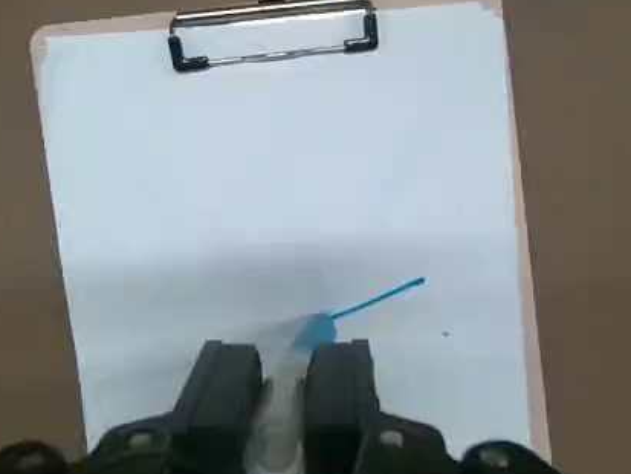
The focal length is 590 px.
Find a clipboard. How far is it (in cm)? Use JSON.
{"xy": [263, 162], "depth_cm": 27.7}
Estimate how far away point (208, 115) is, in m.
0.27
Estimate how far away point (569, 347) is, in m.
0.30
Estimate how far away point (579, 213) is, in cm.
29.7
